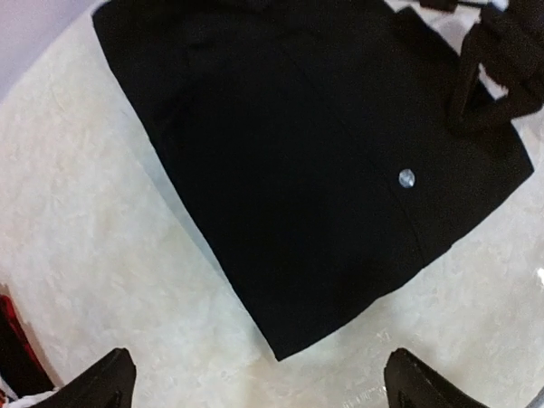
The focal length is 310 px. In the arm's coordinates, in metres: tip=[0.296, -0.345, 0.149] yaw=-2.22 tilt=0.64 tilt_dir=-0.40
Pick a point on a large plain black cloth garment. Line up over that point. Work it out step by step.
Large plain black cloth garment: at (315, 181)
Spot straight below the gripper: (290, 315)
Gap right in the picture: about 0.019 m
Gap up in the picture: about 0.097 m
Picture right, in the arm's axes = (cos(yaw), sin(yaw)) = (cos(-2.22), sin(-2.22)) = (-0.605, -0.797)
Picture up, in the arm's axes = (-sin(yaw), cos(yaw)) = (0.797, -0.605)
Move = gap right * picture right + gap up * picture up = 0.019 * (-0.605, -0.797) + 0.097 * (0.797, -0.605) = (0.066, -0.074) m
Target = tip + move = (0.296, -0.345) + (0.066, -0.074) = (0.362, -0.419) m
Length of the move = sqrt(0.066^2 + (-0.074)^2) = 0.099 m
Already lined up (within 0.02 m)? 0.099 >= 0.02, so no
